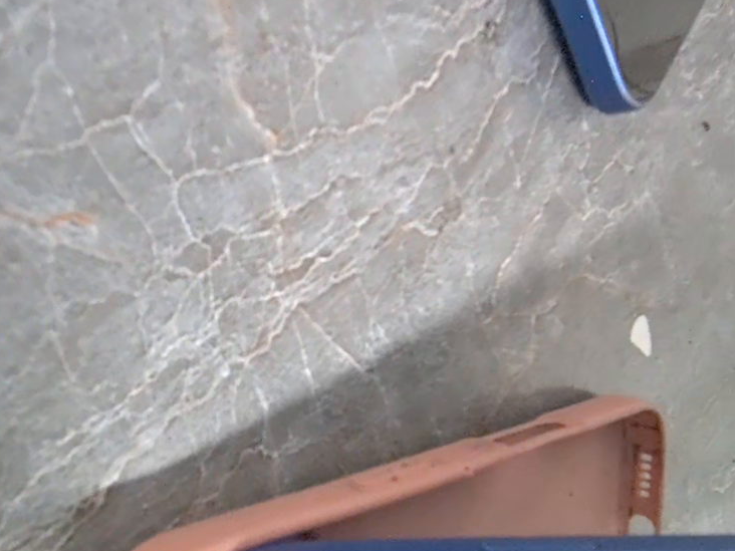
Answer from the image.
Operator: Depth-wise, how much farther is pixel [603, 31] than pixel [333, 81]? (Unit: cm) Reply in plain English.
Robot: About 3.9 centimeters further away.
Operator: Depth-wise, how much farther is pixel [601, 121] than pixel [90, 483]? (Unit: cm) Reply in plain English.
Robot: About 9.3 centimeters further away.
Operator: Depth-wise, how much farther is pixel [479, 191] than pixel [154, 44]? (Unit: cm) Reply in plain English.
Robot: About 5.3 centimeters further away.
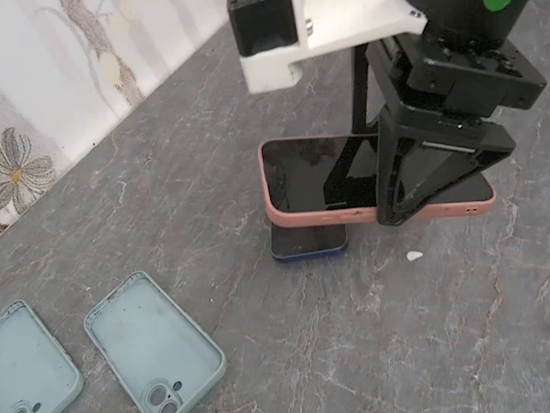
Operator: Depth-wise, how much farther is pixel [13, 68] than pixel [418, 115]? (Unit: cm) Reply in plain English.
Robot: About 35.6 centimeters further away.
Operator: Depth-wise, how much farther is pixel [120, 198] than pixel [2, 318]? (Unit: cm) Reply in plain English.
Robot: About 9.0 centimeters further away.
